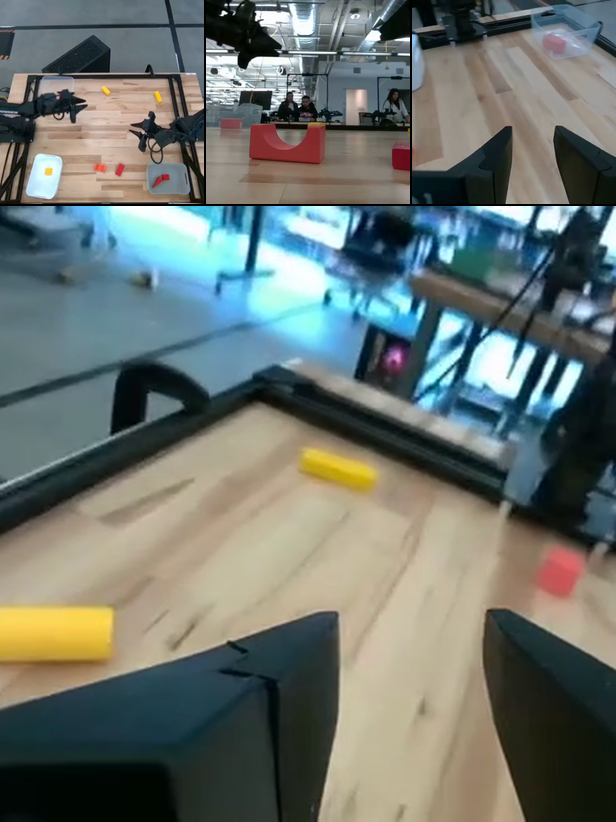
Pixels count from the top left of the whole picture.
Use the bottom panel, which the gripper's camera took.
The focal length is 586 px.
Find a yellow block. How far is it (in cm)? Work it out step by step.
Position in the image: (47, 633)
Edges: (49, 607), (49, 662)
Apparent span = 662 - 607 = 55 px
Physical span ≈ 3.0 cm
Distance from the camera = focal length × physical span / apparent span = 586 × 3.0 / 55 = 32.0 cm
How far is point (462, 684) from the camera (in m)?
0.406
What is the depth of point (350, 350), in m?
3.580
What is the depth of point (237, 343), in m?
3.145
